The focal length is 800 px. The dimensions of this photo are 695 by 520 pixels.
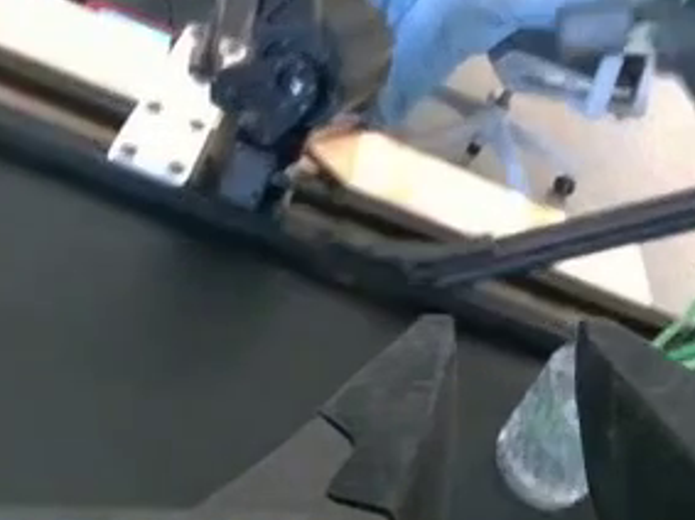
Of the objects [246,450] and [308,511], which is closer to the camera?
[308,511]

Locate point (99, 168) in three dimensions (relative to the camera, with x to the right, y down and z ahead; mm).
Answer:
(-151, -58, 513)

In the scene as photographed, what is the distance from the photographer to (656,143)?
3005mm

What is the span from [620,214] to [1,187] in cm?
37.6

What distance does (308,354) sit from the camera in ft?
1.593

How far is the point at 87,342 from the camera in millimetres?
436

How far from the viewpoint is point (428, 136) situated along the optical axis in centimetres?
234.0

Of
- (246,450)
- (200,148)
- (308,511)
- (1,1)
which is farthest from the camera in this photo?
(1,1)

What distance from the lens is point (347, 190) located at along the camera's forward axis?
581mm

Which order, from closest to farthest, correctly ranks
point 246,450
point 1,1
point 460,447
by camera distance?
point 246,450 → point 460,447 → point 1,1

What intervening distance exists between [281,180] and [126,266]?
10.7cm

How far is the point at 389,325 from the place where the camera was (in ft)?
1.735

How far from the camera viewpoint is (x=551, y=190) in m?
2.431

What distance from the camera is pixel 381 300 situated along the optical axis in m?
0.541

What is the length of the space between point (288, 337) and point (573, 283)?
243 millimetres

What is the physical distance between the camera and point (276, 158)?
50.3 centimetres

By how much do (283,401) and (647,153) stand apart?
2774 mm

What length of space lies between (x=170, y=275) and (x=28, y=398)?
11.4 centimetres

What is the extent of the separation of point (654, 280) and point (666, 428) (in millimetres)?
646

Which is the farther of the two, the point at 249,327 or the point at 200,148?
the point at 200,148

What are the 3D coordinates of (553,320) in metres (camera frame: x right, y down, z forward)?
(0.152, 0.044, 0.572)

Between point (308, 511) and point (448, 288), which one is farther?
point (448, 288)

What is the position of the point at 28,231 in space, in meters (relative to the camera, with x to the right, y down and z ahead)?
(-0.177, -0.017, 0.472)
